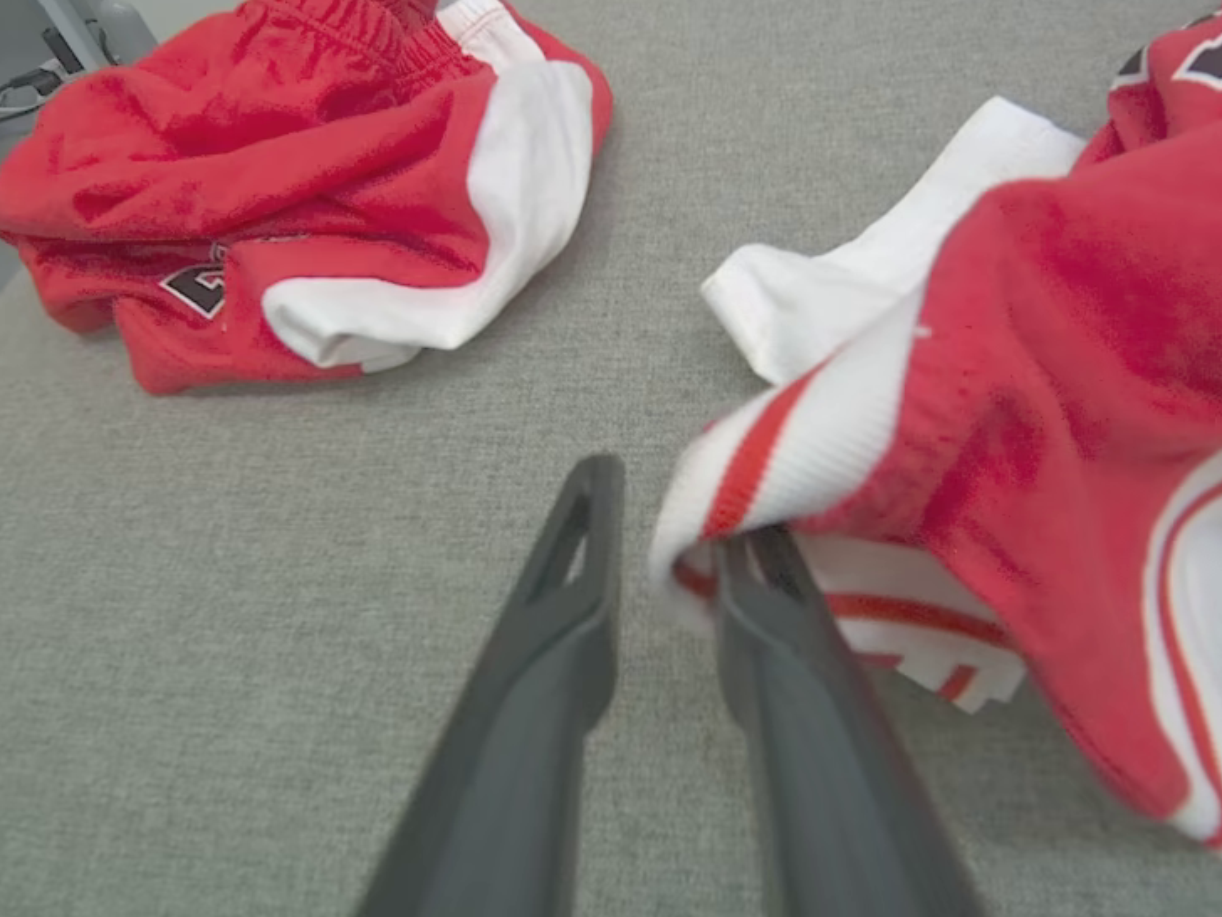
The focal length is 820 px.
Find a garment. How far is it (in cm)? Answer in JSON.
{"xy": [291, 197], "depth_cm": 21.7}
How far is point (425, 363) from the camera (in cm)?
21.8
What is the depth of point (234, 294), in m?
0.224
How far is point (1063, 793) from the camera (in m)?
0.144
